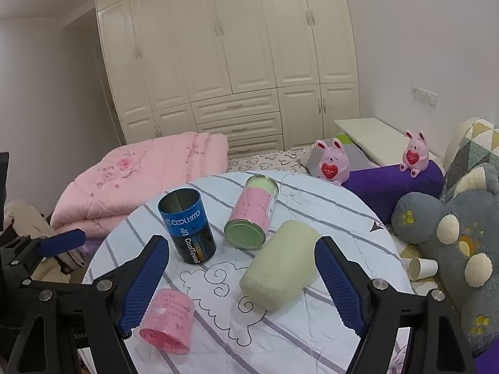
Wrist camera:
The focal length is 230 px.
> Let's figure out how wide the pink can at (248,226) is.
approximately 2.3 inches
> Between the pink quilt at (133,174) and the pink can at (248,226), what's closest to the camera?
the pink can
